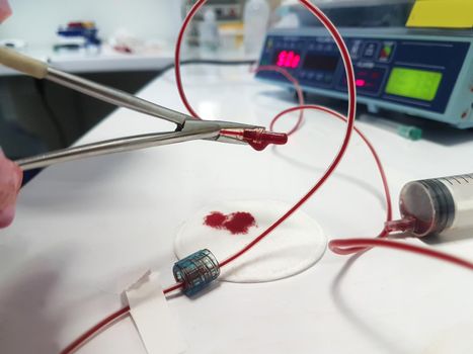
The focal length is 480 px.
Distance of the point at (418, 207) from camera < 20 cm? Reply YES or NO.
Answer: NO.
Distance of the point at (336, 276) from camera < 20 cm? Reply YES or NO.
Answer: NO.
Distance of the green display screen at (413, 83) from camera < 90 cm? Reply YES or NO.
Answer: YES.
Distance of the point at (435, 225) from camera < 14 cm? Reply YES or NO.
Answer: NO.
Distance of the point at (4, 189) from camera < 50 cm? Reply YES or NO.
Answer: YES.
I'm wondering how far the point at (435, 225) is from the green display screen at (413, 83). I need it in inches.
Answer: Roughly 7.1 in.
